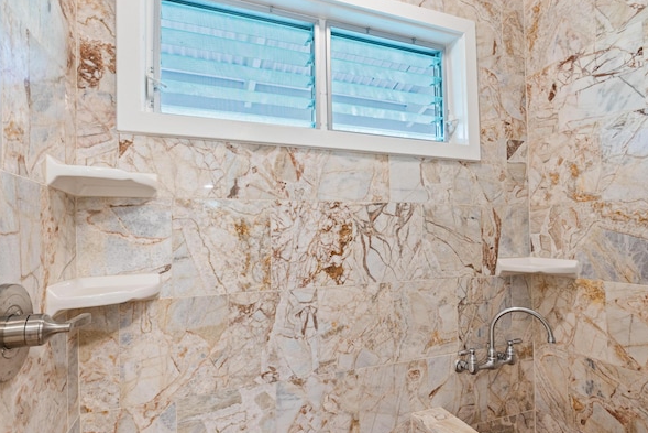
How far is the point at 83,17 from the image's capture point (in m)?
1.05

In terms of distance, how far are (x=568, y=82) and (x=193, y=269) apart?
5.52 feet

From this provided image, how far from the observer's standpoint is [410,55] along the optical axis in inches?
62.4

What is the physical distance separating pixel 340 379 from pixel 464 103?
1.27m

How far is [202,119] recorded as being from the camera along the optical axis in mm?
1138

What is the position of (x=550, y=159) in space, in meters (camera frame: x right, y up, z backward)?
(1.01, 0.25, -1.50)

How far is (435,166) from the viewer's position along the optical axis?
1.43 metres

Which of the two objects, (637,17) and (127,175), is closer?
(127,175)

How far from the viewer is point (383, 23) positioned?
1.45 m

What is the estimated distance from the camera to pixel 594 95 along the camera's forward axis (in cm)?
134

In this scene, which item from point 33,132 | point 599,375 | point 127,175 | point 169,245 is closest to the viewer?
point 33,132

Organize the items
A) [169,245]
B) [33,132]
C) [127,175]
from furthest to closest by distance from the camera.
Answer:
[169,245], [127,175], [33,132]

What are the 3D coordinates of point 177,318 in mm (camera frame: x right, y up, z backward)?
(-469, -329, -1090)

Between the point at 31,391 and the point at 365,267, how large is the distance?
0.99m

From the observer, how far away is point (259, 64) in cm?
135

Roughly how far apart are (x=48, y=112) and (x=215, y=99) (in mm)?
541

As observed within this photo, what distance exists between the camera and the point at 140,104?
108cm

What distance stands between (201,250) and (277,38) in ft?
2.93

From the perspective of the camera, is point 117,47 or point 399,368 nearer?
point 117,47

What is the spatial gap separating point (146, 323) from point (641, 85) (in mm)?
1872

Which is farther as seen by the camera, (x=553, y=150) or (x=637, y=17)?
(x=553, y=150)

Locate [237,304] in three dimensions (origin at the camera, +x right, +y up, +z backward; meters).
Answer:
(-0.29, -0.30, -1.15)

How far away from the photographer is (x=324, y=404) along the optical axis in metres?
1.22
